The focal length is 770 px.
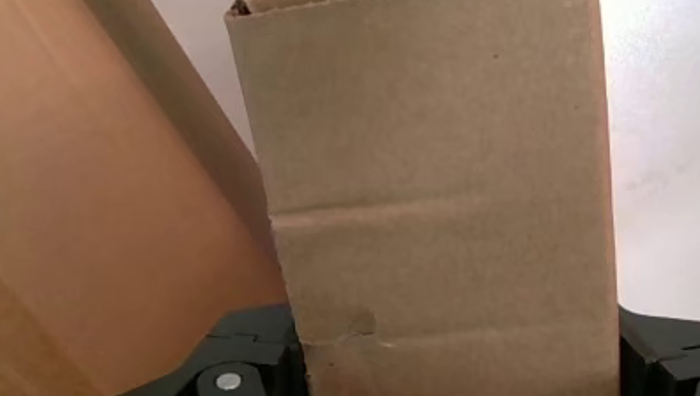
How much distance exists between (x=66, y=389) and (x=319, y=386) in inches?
3.65

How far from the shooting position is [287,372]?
0.133 metres

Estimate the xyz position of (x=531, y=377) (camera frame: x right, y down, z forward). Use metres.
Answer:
(0.032, 0.031, 0.131)

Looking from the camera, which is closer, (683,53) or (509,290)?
(509,290)

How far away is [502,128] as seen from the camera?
0.120 metres

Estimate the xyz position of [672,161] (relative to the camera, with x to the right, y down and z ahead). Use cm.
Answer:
(15.1, -1.7, 35.4)

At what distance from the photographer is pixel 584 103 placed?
11.7 cm

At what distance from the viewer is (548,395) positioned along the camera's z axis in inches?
5.16

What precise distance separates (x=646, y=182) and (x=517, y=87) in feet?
0.869

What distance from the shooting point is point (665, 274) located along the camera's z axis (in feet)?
1.219

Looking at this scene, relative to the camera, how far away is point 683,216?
36.2 cm

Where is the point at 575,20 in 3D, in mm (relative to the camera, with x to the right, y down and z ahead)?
(33, -26, 114)

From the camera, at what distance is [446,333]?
13.0 cm

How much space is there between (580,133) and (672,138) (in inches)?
10.17

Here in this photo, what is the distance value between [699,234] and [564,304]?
0.275m

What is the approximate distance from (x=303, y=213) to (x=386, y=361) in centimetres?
3.0

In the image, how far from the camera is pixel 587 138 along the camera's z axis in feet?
0.389

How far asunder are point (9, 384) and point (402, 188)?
0.379 feet

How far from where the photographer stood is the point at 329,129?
0.407 feet
